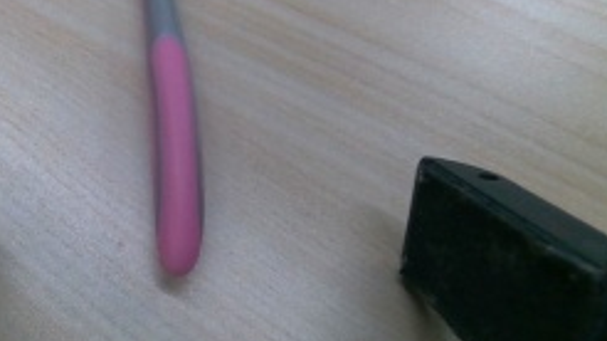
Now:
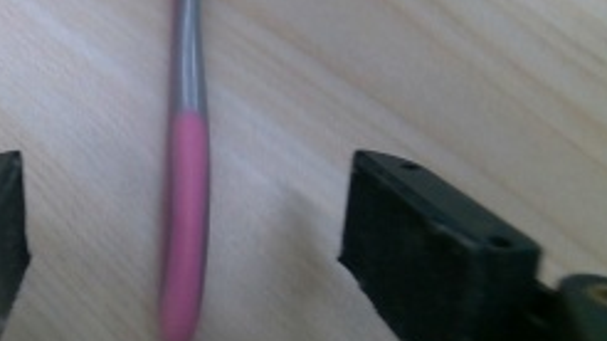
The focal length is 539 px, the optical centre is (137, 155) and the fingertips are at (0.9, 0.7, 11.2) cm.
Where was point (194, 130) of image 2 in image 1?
[173, 56]
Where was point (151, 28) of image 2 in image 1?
out of view
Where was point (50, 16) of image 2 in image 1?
out of view
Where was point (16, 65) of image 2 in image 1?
out of view
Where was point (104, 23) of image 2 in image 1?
out of view
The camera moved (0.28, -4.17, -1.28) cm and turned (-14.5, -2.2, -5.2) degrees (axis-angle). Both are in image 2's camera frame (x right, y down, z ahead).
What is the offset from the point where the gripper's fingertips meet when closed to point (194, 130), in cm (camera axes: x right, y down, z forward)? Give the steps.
Match in image 1: (173, 56)
Lens distortion: small
Without the rotation = (173, 56) rotated by (14.5, 2.2, 5.2) degrees = (214, -91)
Parallax in y = -91 − 130 = -221 px
Pixels from centre = -91 − 155 = -246 px
Depth = (focal length × move down − pixels from centre × move ahead) ÷ parallax = (539 × (-4.17) − (-246) × (-1.28)) ÷ (-221) = (-2247.63 − 314.88) ÷ (-221) = -2562.51 ÷ (-221) = 11.6 cm
Right of the camera = (x − centre x) × depth ÷ focal length = (194 − 137) × 11.6 ÷ 539 = 1.2 cm
Down from the camera = (y − centre y) × depth ÷ focal length = (130 − 155) × 11.6 ÷ 539 = -0.5 cm
From the fingertips = (right, down, depth) − fingertips = (1.2, -0.5, 11.6) − (0.9, 0.7, 11.2) = (0.3, -1.2, 0.4) cm
Between the fingers? maybe
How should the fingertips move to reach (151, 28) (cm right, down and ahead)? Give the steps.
Match in image 1: out of view, so can't triangulate
Depth by eye ≈ 13.3 cm
Right of the camera = (x − centre x) × depth ÷ focal length = (151 − 137) × 13.3 ÷ 539 = 0.3 cm
Down from the camera = (y − centre y) × depth ÷ focal length = (28 − 155) × 13.3 ÷ 539 = -3.1 cm
From the fingertips = (right, down, depth) − fingertips = (0.3, -3.1, 13.3) − (0.9, 0.7, 11.2) = (-0.6, -3.8, 2.1) cm
Between the fingers? no
